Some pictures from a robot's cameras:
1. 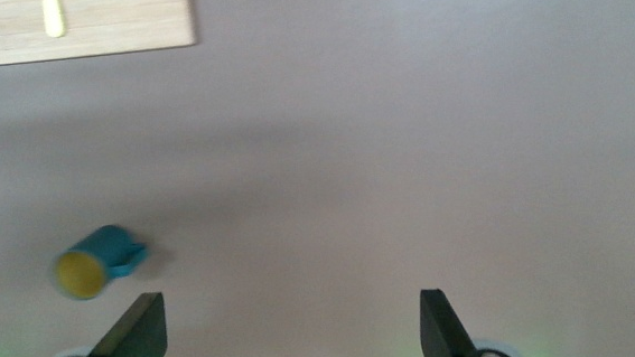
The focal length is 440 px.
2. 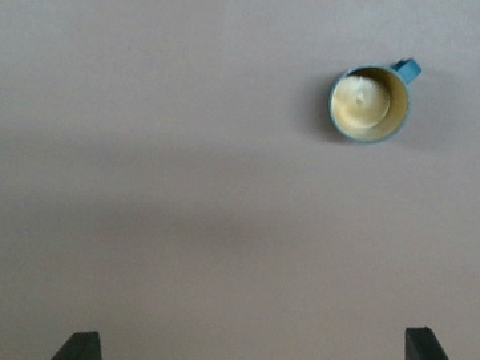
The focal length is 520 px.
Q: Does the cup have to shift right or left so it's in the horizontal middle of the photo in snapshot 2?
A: left
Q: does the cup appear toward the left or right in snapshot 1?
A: left
